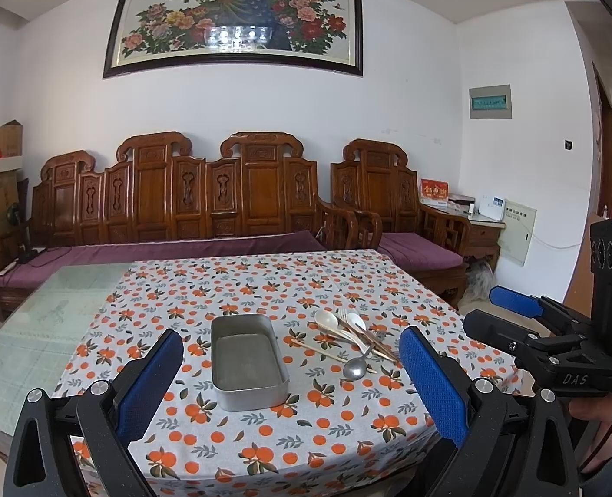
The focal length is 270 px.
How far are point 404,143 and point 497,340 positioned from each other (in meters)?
2.051

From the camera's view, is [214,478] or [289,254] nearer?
[214,478]

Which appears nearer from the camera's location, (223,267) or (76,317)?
(76,317)

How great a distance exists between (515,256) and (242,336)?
1994 millimetres

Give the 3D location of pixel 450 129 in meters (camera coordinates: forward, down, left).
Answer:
(1.923, -1.039, -1.269)

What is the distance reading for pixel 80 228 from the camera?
1.301 m

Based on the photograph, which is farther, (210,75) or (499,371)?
(210,75)

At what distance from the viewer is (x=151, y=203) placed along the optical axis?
4.722 feet

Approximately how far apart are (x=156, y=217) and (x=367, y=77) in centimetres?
175.3

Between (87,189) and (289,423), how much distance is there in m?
1.831

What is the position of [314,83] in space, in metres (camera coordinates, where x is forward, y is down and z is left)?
(1.573, -1.128, -0.073)

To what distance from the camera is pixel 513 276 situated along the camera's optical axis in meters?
1.574

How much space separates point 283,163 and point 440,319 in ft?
4.371

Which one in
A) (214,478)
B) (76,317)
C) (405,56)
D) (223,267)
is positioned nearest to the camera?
(214,478)

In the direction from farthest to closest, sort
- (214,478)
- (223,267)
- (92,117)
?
(92,117) > (223,267) > (214,478)

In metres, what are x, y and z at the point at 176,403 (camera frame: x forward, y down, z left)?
(0.353, 0.259, 0.214)

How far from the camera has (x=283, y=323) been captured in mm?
615

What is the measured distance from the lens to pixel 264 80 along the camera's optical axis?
148.8cm

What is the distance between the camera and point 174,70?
130.1 cm

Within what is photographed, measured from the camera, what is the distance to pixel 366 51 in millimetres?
1566

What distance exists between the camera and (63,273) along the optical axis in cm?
71.1

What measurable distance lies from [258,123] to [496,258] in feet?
6.587

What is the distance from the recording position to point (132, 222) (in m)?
1.410
